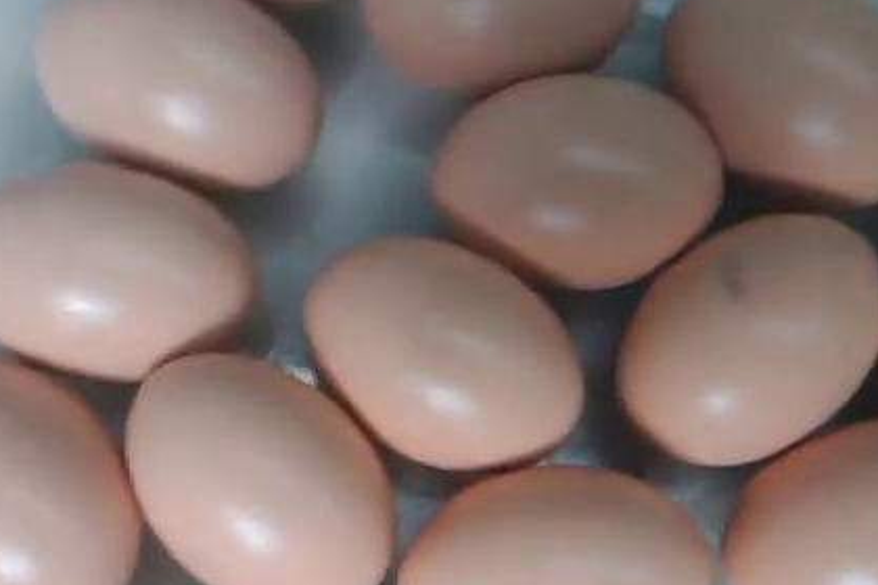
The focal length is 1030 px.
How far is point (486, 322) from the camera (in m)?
0.187
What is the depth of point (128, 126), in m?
0.196
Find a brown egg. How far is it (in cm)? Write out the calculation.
Position in the image: (580, 176)
Edge pixels: (467, 113), (691, 237)
Span in the image = sqrt((691 - 467)^2 + (237 - 113)^2) = 256 px
Actual span: about 4.9 cm
Distance = focal length * actual span / span in the image = 1030 * 4.9 / 256 = 19.7 cm
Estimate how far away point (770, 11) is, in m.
0.199
